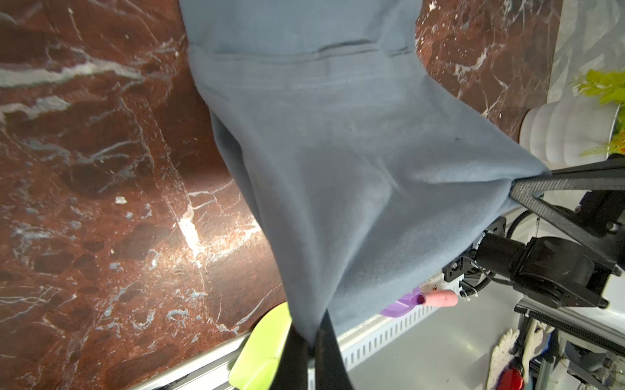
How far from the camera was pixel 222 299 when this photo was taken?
0.692ft

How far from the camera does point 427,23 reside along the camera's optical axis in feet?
0.89

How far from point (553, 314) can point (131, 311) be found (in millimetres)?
868

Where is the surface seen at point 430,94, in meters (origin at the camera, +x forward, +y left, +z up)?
(0.229, -0.125, 0.097)

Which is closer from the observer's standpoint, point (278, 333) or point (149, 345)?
point (149, 345)

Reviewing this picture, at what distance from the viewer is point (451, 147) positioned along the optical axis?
18.6cm

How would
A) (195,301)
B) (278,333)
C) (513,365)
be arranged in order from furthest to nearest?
(513,365) > (278,333) > (195,301)

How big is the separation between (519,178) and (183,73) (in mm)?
284

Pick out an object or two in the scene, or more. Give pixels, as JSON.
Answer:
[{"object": "grey-blue t-shirt", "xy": [338, 168]}]

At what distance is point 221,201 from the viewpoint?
0.19 m

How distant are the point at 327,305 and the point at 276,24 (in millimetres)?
200

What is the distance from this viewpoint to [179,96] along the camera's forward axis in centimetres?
16.6

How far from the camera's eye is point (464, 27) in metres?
0.31

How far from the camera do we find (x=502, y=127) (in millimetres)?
409

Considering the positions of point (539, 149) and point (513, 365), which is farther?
point (513, 365)

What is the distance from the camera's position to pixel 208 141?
0.594ft

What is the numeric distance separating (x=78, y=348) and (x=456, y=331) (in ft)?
1.90

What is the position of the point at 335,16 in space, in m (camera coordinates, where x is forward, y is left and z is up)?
(0.202, -0.023, 0.153)
